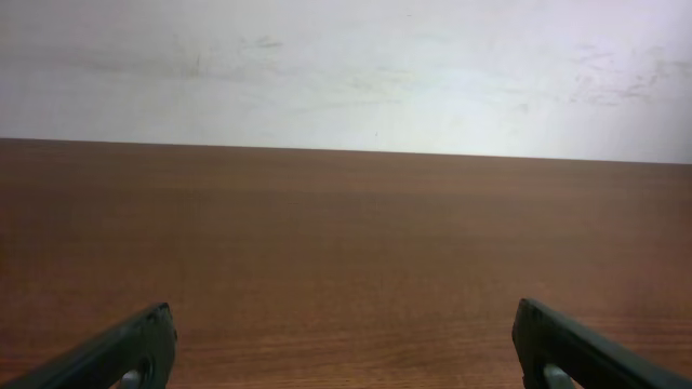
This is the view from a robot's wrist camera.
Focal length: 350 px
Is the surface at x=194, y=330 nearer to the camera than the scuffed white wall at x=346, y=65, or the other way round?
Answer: The surface at x=194, y=330.
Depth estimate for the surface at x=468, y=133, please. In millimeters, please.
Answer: ~651 millimeters.
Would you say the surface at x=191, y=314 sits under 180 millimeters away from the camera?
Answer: No.
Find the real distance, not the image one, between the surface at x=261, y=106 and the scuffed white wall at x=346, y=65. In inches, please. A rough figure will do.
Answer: ~6 inches.
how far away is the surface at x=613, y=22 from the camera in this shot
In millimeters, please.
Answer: ~586 millimeters.
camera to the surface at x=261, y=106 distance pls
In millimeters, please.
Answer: ~587 millimeters.
